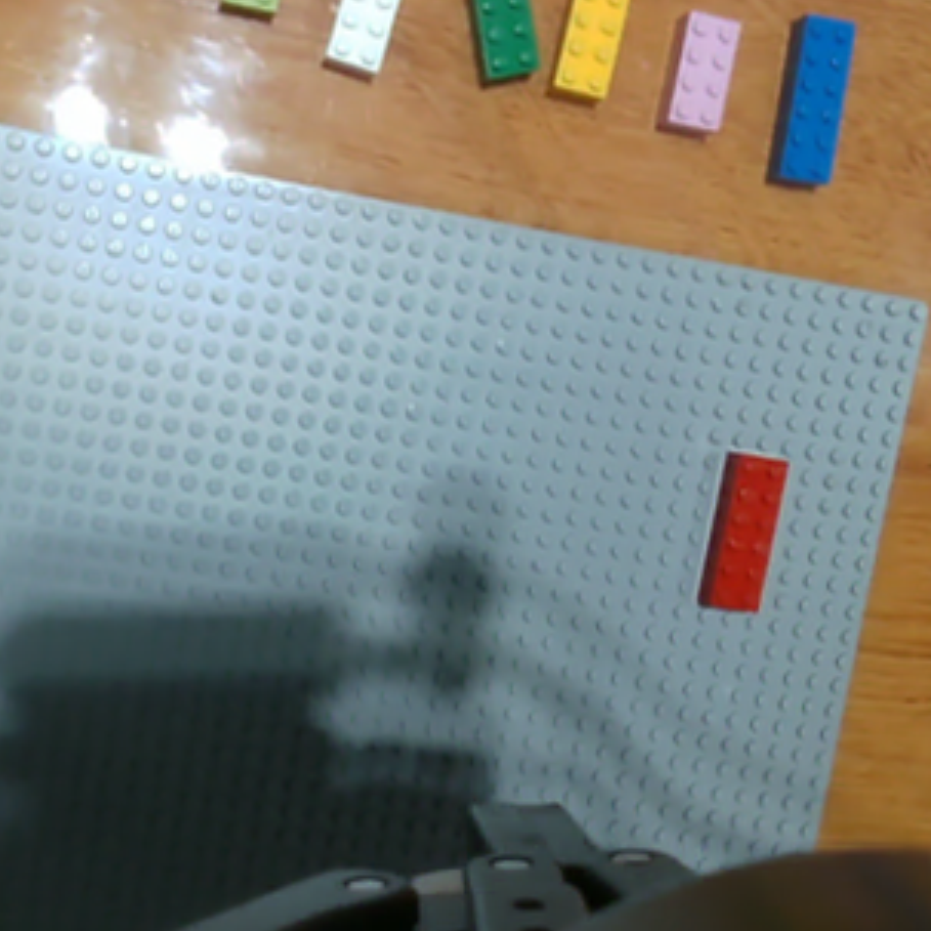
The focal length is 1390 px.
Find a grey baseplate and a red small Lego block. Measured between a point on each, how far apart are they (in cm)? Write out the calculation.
Grey baseplate: pixel (158, 499), depth ≈ 41.2 cm
Red small Lego block: pixel (751, 477), depth ≈ 42.7 cm
Offset in the image plane ≈ 18.1 cm
Depth offset = 42.7 − 41.2 = 1.5 cm
Total distance = √(offset in the image plane² + depth offset²) = √(18.1² + 1.5²) = 18.2 cm
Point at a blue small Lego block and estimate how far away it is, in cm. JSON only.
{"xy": [821, 35], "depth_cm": 41.3}
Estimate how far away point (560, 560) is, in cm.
43.0
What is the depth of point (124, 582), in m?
0.413
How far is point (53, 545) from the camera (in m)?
0.409
